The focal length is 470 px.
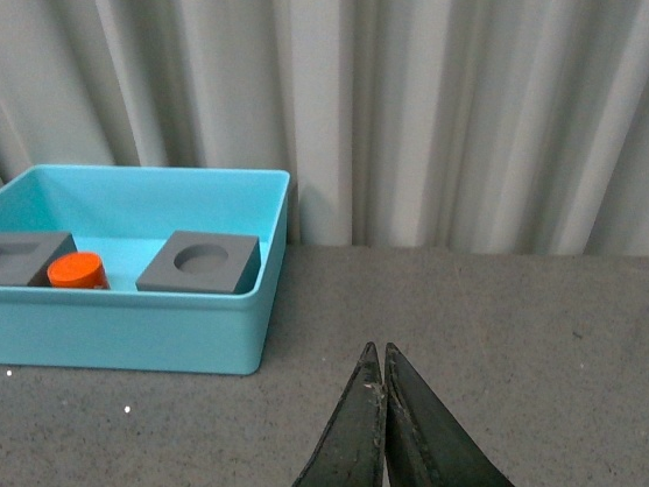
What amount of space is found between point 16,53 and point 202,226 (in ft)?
0.875

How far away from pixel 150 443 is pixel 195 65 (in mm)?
385

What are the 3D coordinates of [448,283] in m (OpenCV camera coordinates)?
(0.144, 0.047, 0.540)

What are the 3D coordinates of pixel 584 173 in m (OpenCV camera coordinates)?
(0.306, -0.083, 0.540)

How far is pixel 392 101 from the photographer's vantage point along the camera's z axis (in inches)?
21.18

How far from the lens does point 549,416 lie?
38.3cm

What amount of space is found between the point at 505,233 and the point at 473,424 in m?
0.292

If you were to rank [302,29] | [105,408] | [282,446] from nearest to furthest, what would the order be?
[282,446], [105,408], [302,29]

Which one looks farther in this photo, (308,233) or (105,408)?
(308,233)

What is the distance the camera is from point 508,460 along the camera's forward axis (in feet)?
1.145

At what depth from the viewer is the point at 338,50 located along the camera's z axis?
47.7cm

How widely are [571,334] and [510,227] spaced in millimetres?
167

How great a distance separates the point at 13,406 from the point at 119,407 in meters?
0.091

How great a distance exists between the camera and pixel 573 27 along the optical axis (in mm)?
471

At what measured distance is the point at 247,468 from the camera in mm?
343

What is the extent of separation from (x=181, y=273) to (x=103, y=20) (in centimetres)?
28.1

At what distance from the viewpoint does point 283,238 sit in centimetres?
54.9

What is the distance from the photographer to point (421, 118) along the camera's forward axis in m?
0.523

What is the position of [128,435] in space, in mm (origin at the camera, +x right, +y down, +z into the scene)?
(-157, 154, 368)

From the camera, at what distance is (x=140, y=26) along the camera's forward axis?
19.77 inches

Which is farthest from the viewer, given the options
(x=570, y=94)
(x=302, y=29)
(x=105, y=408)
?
(x=570, y=94)

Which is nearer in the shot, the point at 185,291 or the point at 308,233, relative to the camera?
the point at 185,291
